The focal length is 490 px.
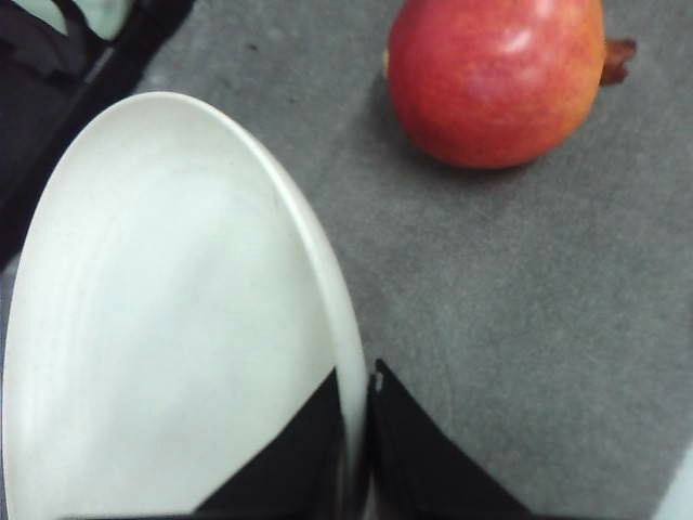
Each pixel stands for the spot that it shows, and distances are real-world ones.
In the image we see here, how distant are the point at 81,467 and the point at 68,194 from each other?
116mm

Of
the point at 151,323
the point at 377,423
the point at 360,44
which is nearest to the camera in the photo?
the point at 377,423

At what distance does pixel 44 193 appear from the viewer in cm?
21.5

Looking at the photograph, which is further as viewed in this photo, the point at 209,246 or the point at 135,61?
the point at 135,61

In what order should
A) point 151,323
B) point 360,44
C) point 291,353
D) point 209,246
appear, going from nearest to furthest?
point 291,353 < point 209,246 < point 151,323 < point 360,44

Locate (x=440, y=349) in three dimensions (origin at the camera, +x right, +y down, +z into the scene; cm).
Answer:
(3.3, 3.8, 20.5)

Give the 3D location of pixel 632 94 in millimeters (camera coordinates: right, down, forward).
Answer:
(117, -71, 213)

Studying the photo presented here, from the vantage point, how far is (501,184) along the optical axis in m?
0.217

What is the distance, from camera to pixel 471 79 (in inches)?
6.38

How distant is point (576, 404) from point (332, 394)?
4.89 inches

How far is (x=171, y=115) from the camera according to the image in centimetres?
16.4

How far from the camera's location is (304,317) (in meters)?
0.140

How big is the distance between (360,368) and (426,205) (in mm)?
129

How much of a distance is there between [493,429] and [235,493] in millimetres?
143

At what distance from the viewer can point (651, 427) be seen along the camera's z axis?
181mm

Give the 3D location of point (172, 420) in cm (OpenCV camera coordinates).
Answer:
(-7.1, 6.1, 18.6)

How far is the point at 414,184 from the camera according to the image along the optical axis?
226 millimetres

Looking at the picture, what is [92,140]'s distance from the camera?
0.193 meters

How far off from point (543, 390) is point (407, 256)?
0.077 meters

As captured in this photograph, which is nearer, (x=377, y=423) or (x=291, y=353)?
(x=377, y=423)

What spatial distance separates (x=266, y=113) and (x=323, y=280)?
0.584 ft

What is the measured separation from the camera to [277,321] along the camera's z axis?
0.150 meters

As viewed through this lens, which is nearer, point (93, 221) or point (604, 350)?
point (604, 350)
